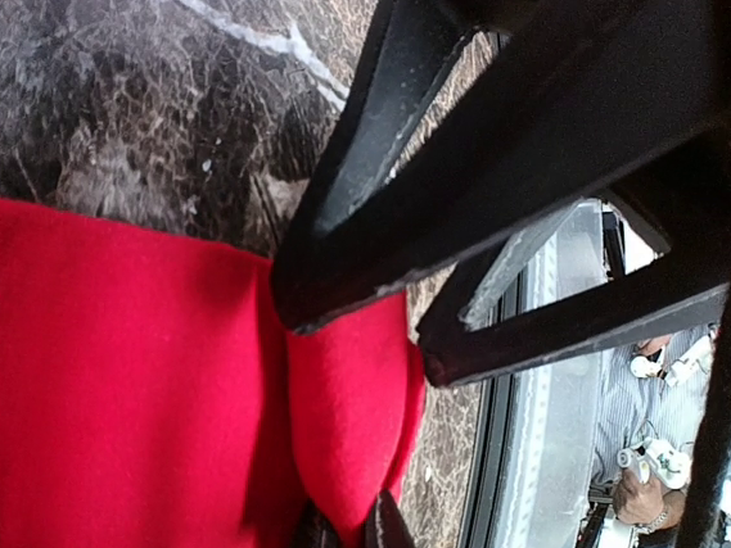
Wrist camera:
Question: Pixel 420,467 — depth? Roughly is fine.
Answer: 6 inches

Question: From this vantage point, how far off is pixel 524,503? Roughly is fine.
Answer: 10 inches

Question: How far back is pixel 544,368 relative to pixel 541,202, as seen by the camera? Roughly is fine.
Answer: 9 inches

